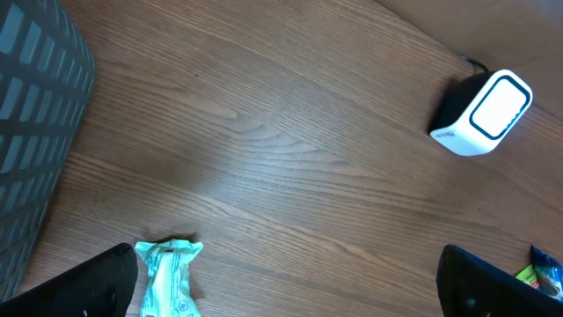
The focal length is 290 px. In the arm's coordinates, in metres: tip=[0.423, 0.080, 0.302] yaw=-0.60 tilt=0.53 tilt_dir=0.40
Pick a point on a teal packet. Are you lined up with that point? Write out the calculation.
Teal packet: pixel (167, 256)
Spot straight below the gripper: (213, 179)
Error right in the image ≈ -0.057 m
Error up in the image ≈ -0.087 m
Image right, in the arm's axes = (cos(yaw), sin(yaw)) = (cos(-0.60), sin(-0.60)) = (0.825, -0.565)
Image up, in the arm's axes = (-sin(yaw), cos(yaw)) = (0.565, 0.825)
Move = error right · image right + error up · image up = -0.057 · (0.825, -0.565) + (-0.087) · (0.565, 0.825) = (-0.096, -0.040) m
New position = tip + move = (0.423, 0.080) + (-0.096, -0.040) = (0.327, 0.040) m
Length of the move = √((-0.096)² + (-0.040)²) = 0.104 m
Lined up (within 0.02 m)? 0.104 ≥ 0.02, so no
